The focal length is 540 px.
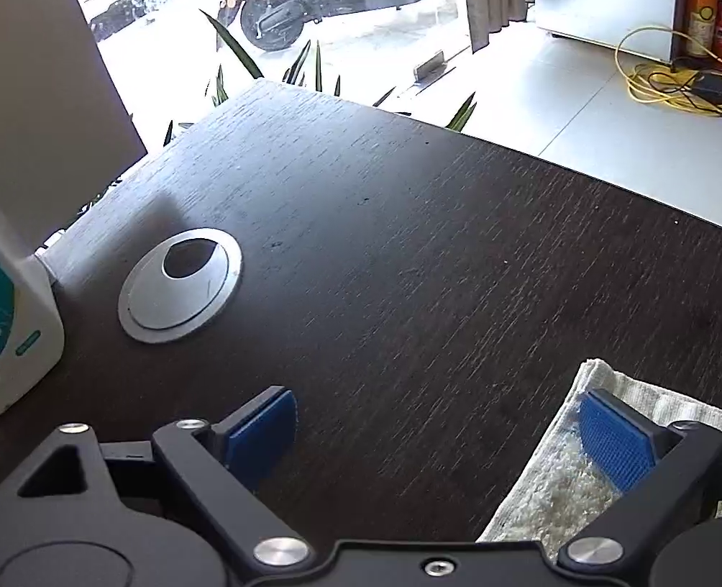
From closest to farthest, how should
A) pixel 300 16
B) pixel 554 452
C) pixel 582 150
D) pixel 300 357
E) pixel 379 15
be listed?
1. pixel 554 452
2. pixel 300 357
3. pixel 582 150
4. pixel 379 15
5. pixel 300 16

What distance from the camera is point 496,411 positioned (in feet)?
0.54

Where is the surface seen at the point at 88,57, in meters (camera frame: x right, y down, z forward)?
(-0.144, -0.116, 0.230)

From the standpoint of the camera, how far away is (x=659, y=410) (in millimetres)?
144

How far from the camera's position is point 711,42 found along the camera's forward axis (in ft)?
4.50

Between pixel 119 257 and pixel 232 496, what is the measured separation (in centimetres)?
21.9

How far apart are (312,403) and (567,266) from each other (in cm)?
10.8

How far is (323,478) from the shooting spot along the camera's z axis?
16.6 centimetres

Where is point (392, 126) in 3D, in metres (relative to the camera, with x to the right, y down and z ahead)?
(0.015, -0.089, 0.277)

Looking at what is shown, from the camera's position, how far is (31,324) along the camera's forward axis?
204 mm

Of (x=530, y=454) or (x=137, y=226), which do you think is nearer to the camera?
(x=530, y=454)

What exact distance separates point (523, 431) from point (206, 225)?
17.9cm

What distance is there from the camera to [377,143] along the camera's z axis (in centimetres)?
27.0

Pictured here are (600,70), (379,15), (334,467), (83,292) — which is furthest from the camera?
(379,15)

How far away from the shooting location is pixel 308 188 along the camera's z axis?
0.849ft

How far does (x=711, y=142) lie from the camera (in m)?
1.27

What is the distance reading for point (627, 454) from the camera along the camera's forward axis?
9.9 cm

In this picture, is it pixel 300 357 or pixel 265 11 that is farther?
pixel 265 11

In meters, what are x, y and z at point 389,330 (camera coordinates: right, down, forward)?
(0.010, 0.014, 0.196)

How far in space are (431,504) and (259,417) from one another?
0.214 feet

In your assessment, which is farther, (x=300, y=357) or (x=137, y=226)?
(x=137, y=226)

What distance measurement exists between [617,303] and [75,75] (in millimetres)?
270

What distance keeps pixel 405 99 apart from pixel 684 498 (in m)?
1.74
